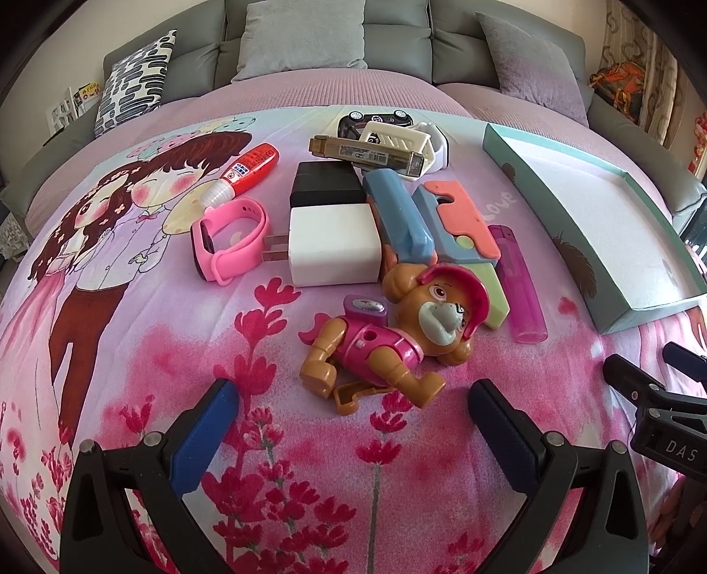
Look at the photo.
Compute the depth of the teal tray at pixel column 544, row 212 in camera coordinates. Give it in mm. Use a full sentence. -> In this image, the depth of the teal tray at pixel column 544, row 212 is roughly 160 mm.
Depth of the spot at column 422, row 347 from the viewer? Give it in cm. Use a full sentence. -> The z-distance from the camera to the spot at column 422, row 347 is 10 cm.
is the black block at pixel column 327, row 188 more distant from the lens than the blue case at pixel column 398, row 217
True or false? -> True.
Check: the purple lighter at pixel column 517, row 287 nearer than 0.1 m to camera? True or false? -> False.
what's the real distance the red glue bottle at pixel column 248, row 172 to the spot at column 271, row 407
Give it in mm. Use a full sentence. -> Measured in 3D, the distance from the red glue bottle at pixel column 248, row 172 to the spot at column 271, row 407 is 167 mm.
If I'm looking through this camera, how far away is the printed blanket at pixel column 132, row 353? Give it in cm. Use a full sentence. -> From where the picture was taken, the printed blanket at pixel column 132, row 353 is about 11 cm away.
